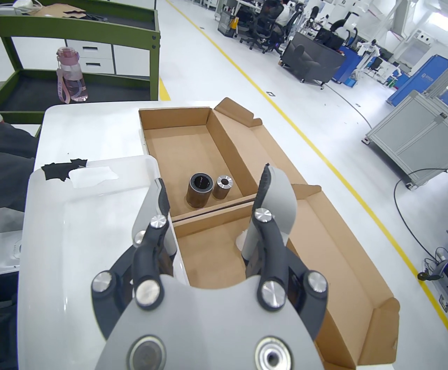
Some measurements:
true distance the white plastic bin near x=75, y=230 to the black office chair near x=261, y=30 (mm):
4371
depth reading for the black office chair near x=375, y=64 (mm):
4829
